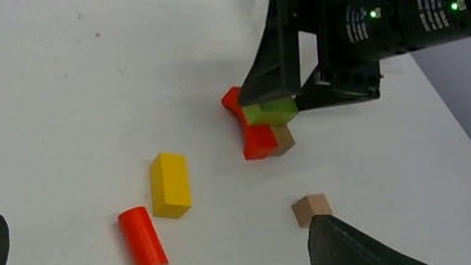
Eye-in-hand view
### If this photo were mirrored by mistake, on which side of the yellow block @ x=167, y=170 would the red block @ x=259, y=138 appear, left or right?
left

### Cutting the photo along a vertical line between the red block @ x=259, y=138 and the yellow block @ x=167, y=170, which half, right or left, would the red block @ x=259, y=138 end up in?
right

